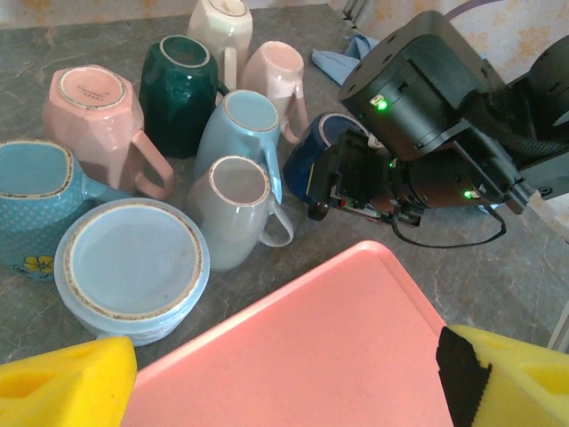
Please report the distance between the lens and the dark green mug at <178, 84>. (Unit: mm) 328 millimeters
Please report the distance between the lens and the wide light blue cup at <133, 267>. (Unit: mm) 242 millimeters
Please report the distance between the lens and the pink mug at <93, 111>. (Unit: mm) 263 millimeters
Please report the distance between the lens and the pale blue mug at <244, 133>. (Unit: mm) 322 millimeters
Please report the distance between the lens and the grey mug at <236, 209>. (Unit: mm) 275 millimeters
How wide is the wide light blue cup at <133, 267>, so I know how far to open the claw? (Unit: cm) 10.2 centimeters
